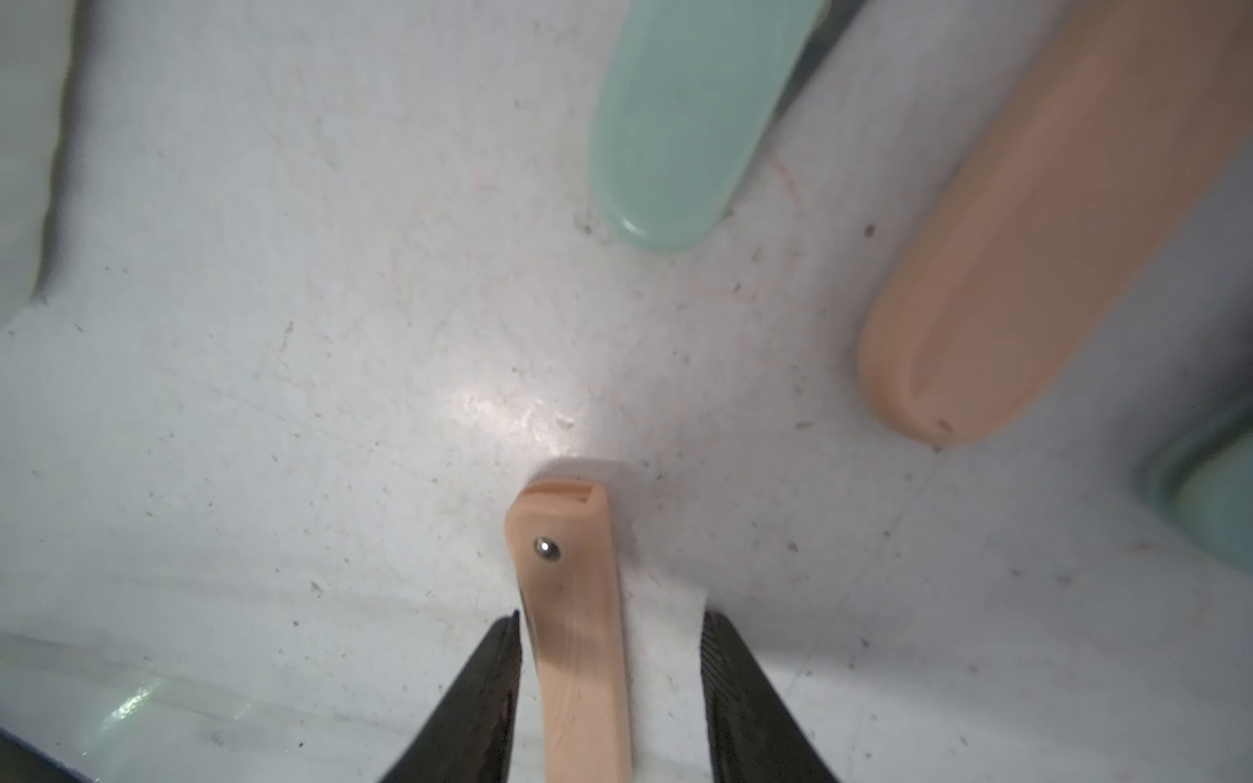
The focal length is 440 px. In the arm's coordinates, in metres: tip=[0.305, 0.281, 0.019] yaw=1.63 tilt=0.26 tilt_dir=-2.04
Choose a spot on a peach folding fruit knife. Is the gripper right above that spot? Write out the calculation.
Peach folding fruit knife: at (575, 611)
Where the gripper would land: (611, 641)
Gap right in the image ≈ -0.006 m
Gap up in the image ≈ 0.010 m
Image right, in the arm's axes = (cos(yaw), sin(yaw)) = (cos(1.63), sin(1.63)) = (-0.059, 0.998)
Image up, in the arm's axes = (-sin(yaw), cos(yaw)) = (-0.998, -0.059)
Move = gap right · image right + gap up · image up = -0.006 · (-0.059, 0.998) + 0.010 · (-0.998, -0.059) = (-0.010, -0.007) m
Goal = tip + move = (0.305, 0.281) + (-0.010, -0.007) = (0.295, 0.274) m
Distance to move = √((-0.010)² + (-0.007)²) = 0.012 m
Lined up (within 0.02 m)? 0.012 < 0.02, so yes
